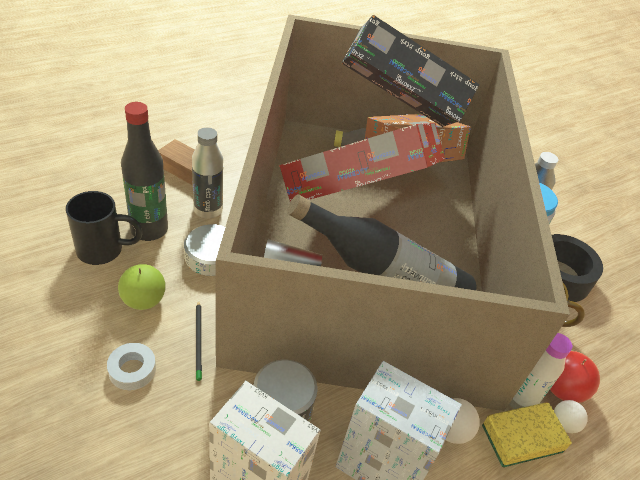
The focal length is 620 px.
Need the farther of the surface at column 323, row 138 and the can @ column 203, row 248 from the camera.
the surface at column 323, row 138
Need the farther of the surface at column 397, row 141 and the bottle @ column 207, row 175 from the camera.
the bottle @ column 207, row 175
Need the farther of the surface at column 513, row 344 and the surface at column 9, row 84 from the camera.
the surface at column 9, row 84
